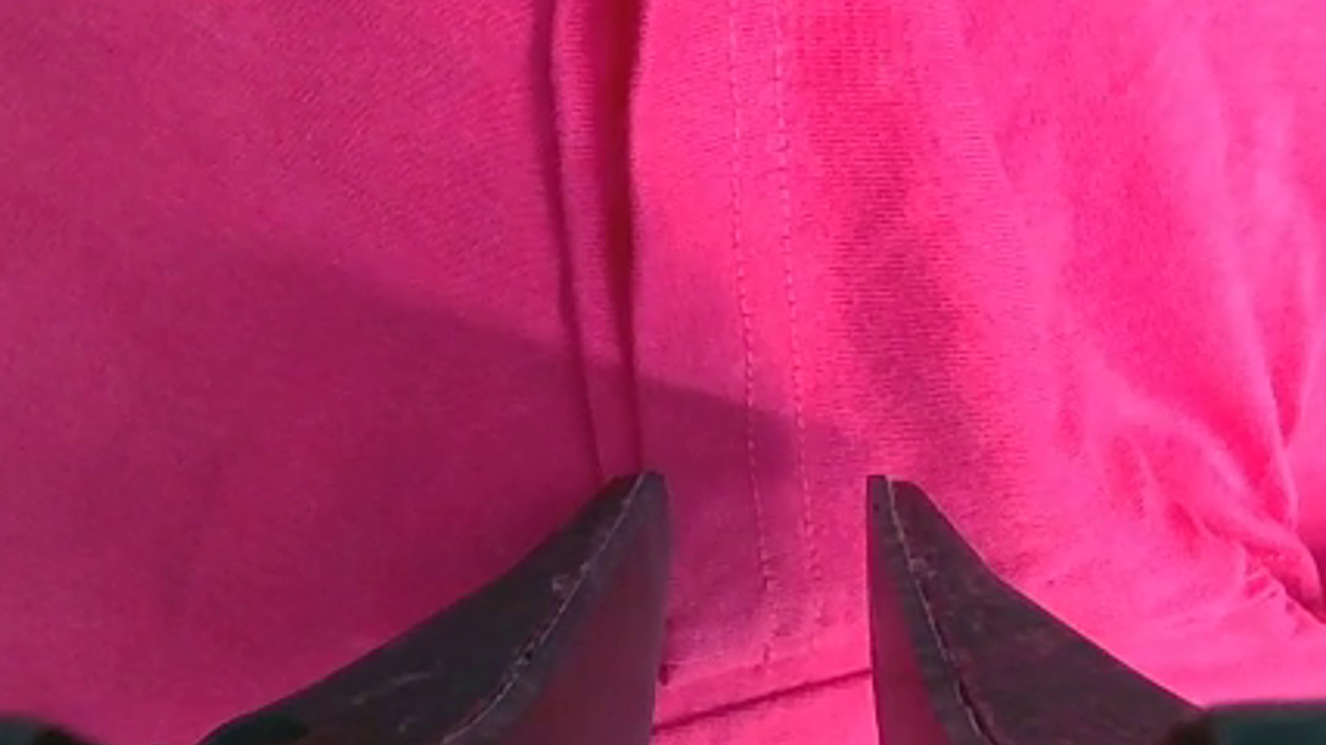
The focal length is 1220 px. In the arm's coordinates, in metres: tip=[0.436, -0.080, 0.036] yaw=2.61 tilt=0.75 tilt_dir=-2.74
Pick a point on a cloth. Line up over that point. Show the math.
Cloth: pixel (1159, 85)
Spot straight below the gripper: (742, 482)
Gap right in the picture: about 0.070 m
Gap up in the picture: about 0.046 m
Picture right, in the arm's axes = (cos(yaw), sin(yaw)) = (cos(2.61), sin(2.61)) = (-0.862, 0.507)
Picture up, in the arm's axes = (-sin(yaw), cos(yaw)) = (-0.507, -0.862)
Move = gap right * picture right + gap up * picture up = 0.070 * (-0.862, 0.507) + 0.046 * (-0.507, -0.862) = (-0.084, -0.004) m
Target = tip + move = (0.436, -0.080) + (-0.084, -0.004) = (0.352, -0.084) m
Distance to move = sqrt((-0.084)^2 + (-0.004)^2) = 0.084 m
Lined up already (within 0.02 m)? 0.084 >= 0.02, so no
